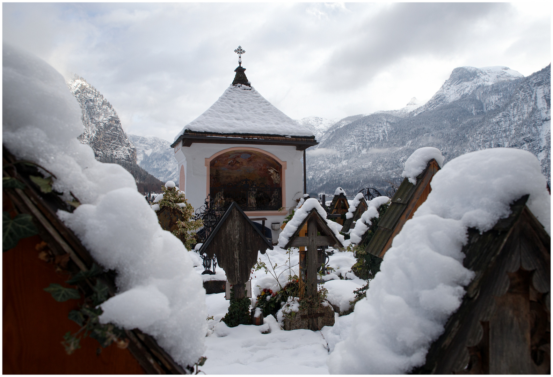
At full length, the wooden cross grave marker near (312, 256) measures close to 4 feet.
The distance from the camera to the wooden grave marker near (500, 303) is 3 feet.
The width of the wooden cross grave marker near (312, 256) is 2 feet.
